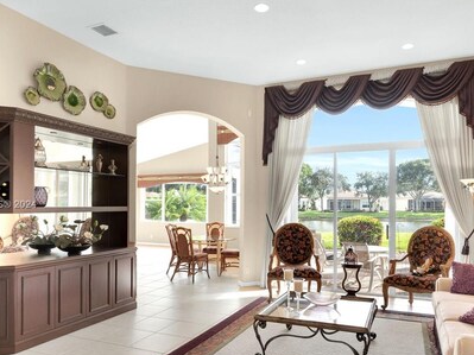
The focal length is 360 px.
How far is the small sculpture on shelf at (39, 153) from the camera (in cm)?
397.5
